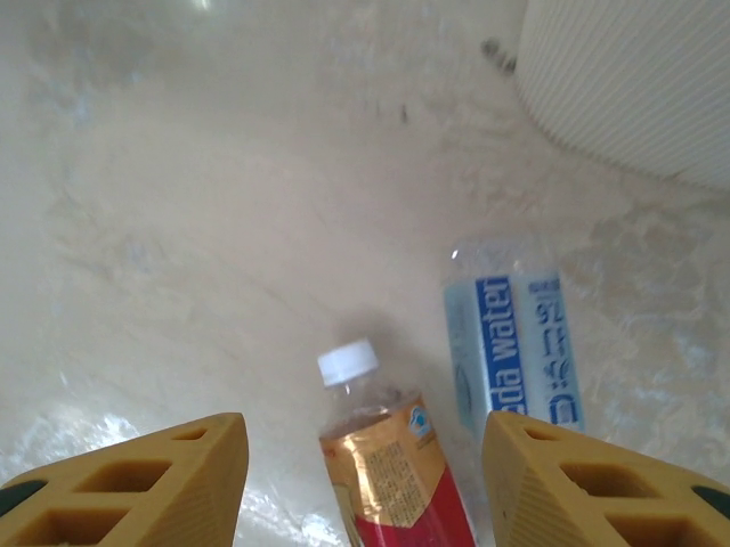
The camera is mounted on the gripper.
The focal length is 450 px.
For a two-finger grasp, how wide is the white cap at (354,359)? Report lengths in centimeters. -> I'd say 1.6 cm.
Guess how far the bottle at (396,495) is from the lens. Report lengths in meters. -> Close to 0.202 m.
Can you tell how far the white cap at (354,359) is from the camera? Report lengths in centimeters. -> That's 22.7 cm.
